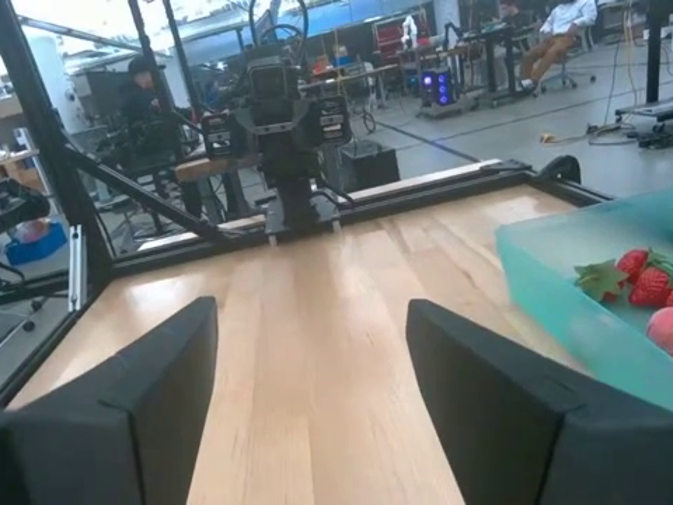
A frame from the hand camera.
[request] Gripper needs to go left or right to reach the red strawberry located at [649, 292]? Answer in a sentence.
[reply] To center on the red strawberry located at [649, 292], the arm must translate right.
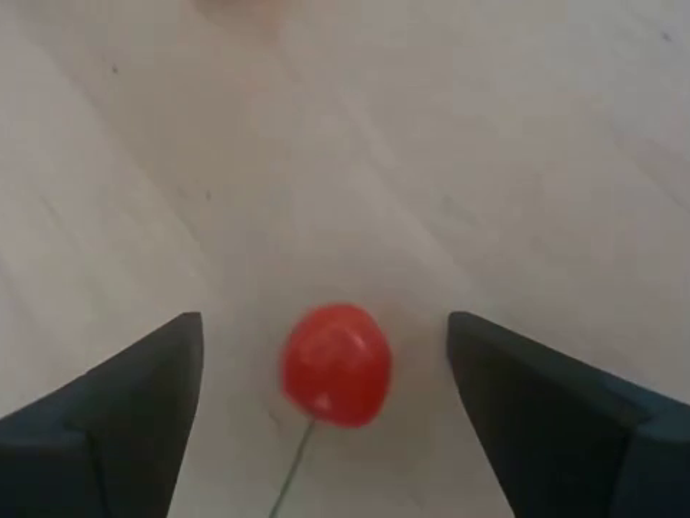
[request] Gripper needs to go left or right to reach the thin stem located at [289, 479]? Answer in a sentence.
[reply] To center on the thin stem located at [289, 479], the arm must translate left.
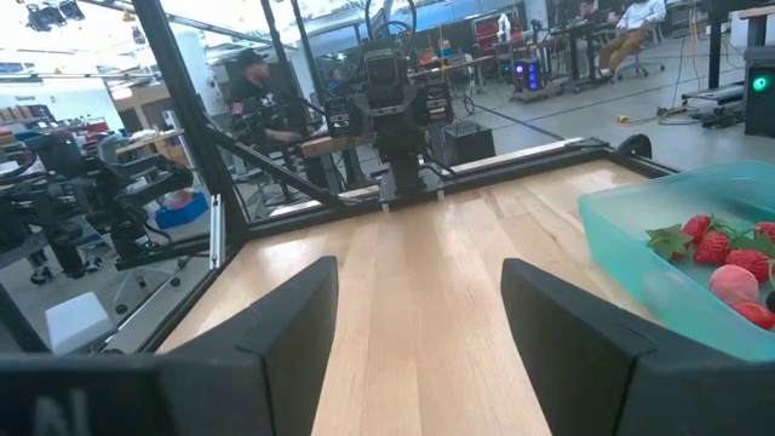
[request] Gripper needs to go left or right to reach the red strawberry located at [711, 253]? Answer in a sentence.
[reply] To center on the red strawberry located at [711, 253], the arm must translate right.
